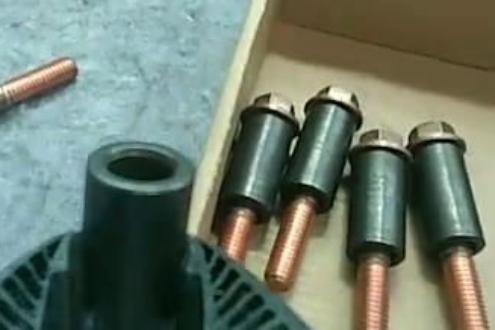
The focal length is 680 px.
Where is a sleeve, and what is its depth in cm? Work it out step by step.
Location: (136, 245)
Edge pixels: (81, 248), (185, 255)
Span in pixels = sqrt((185 - 81)^2 + (255 - 248)^2) = 104 px
Real span ≈ 1.8 cm
Depth = focal length * real span / span in pixels = 680 * 1.8 / 104 = 11.8 cm
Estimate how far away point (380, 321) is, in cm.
19.9
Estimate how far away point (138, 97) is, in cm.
25.8
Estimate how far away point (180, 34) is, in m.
0.278
